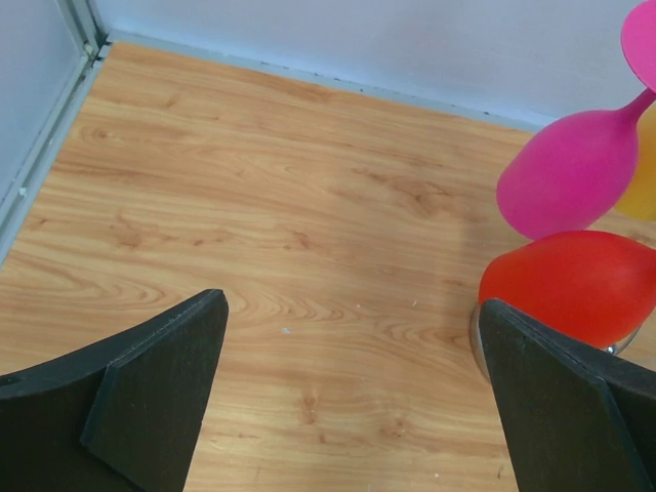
Between the point at 617,137 and the point at 272,319, the lens is nearest to the point at 617,137.
Of the point at 578,259 and the point at 476,79, the one farther from the camera is the point at 476,79.
The camera sees the point at 490,327 at a depth of 135 millimeters.
Straight-line distance, the point at 650,400 to the point at 433,423: 408 millimeters.
